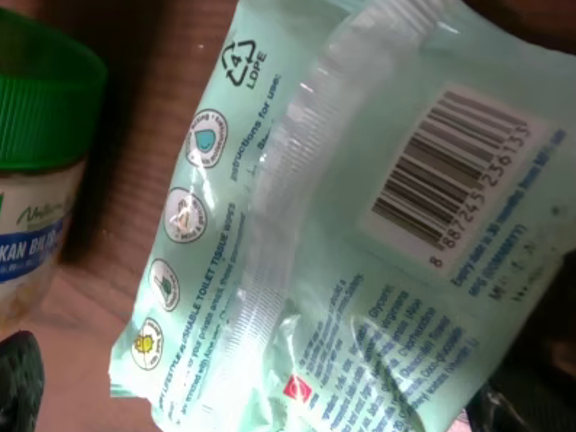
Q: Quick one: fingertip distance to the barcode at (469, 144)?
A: 6.0 centimetres
